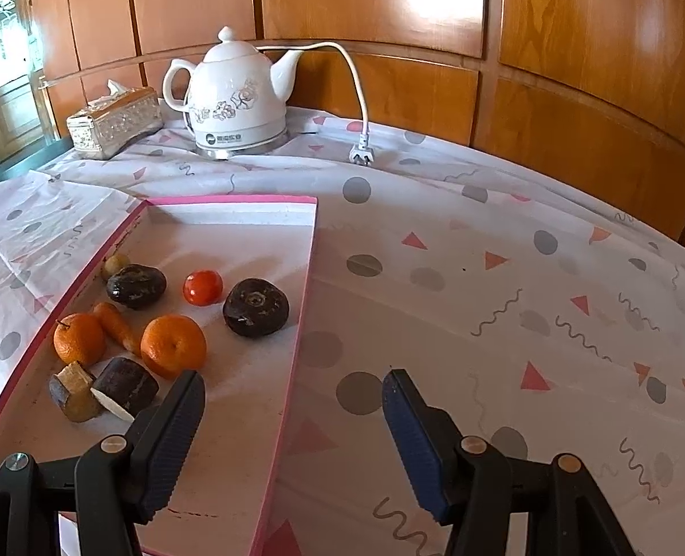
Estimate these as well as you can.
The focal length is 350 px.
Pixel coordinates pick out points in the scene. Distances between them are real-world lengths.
Q: Tell me the distance between the spot at (244,152) and the spot at (287,62).
A: Approx. 149 mm.
Q: Tell me the distance between the spot at (428,23) and the spot at (113,316).
A: Approx. 507 mm.
Q: Tell me the distance between the spot at (447,202) and the spot at (366,278).
A: Approx. 150 mm.
Q: Let me know the depth of the spot at (244,152).
A: Approx. 477 mm.
Q: Of the spot at (428,23) and the spot at (366,278), which one is farther from the camera?
A: The spot at (428,23).
Q: Looking at this photo, what's the depth of the spot at (287,62)?
A: Approx. 429 mm.
